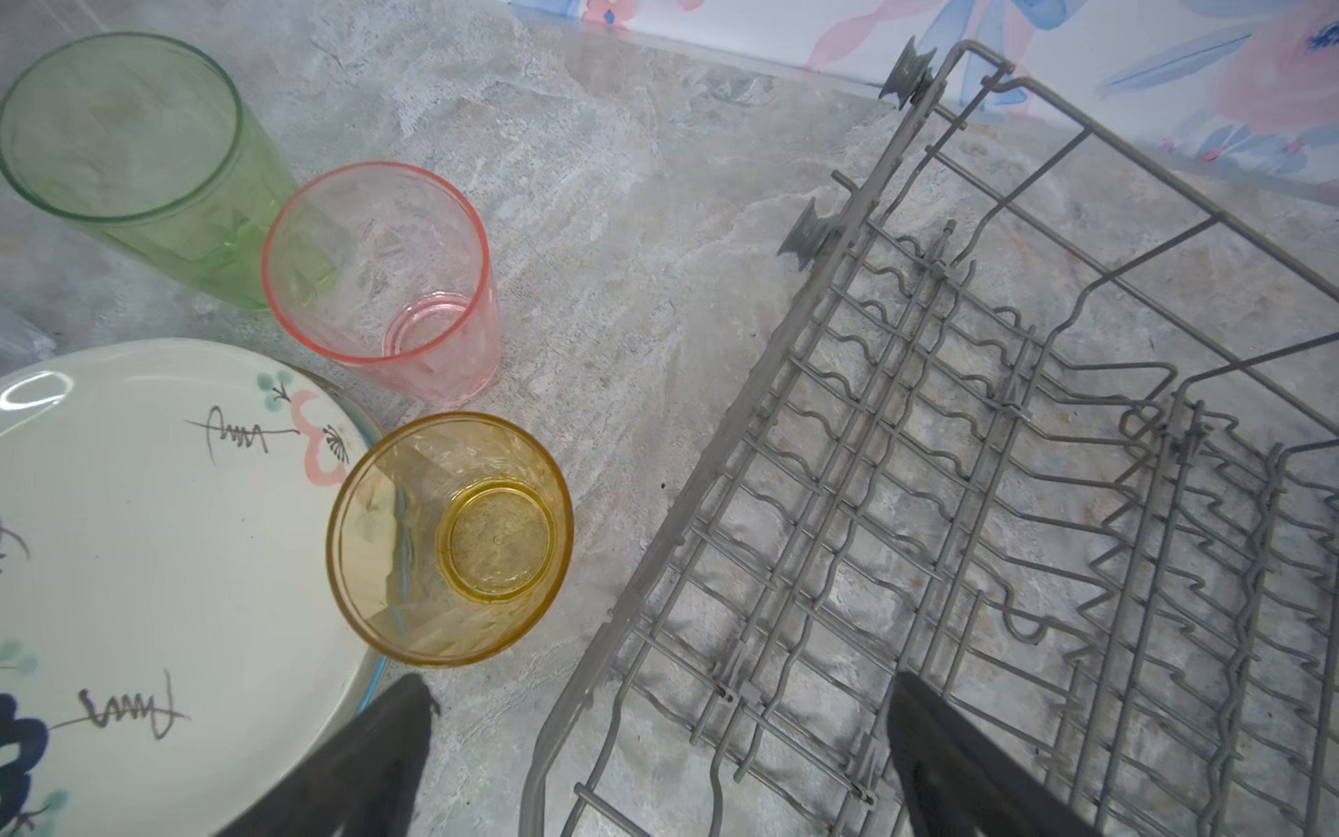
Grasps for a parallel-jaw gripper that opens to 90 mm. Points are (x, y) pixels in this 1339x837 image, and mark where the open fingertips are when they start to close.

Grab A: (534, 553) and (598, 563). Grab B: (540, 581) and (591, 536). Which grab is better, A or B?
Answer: A

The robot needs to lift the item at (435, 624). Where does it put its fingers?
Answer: [[440, 674], [584, 475]]

